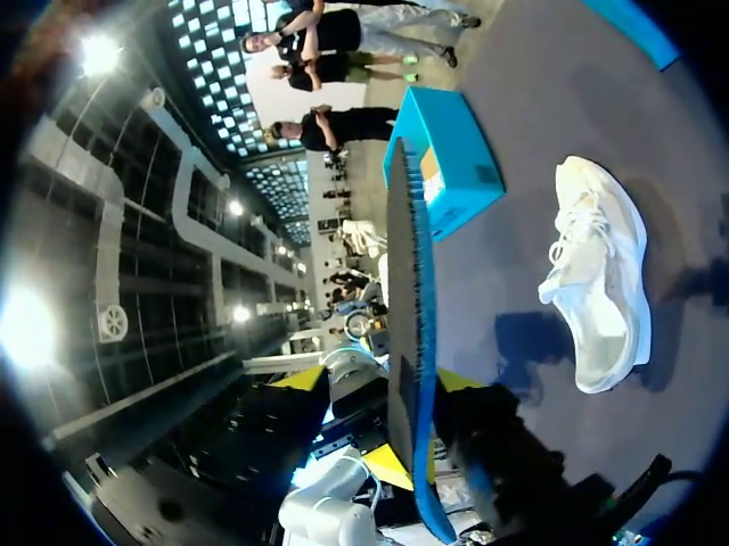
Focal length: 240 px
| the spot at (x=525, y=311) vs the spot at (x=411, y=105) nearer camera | The spot at (x=525, y=311) |
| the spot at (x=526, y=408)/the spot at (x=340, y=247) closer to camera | The spot at (x=526, y=408) |
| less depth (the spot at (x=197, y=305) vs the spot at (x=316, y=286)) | The spot at (x=197, y=305) |
